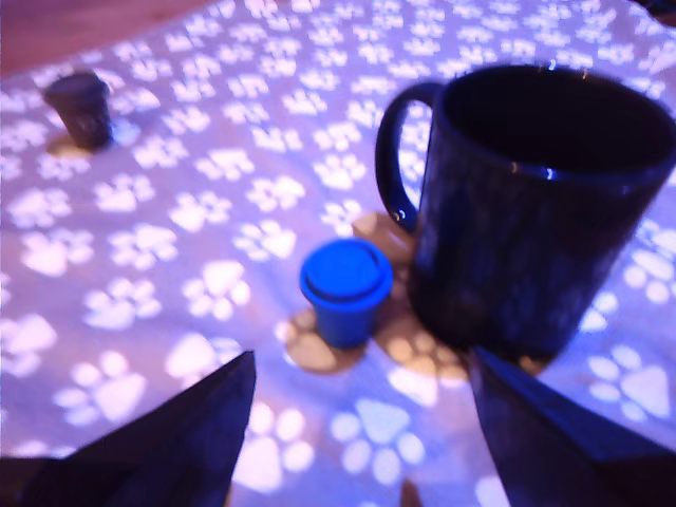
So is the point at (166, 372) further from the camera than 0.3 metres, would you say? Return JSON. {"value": false}
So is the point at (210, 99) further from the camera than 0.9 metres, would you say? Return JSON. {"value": false}
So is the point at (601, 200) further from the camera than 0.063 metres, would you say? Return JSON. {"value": true}
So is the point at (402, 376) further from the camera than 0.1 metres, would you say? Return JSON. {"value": true}
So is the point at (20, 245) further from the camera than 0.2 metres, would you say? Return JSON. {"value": true}
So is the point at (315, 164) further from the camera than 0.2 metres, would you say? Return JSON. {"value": true}
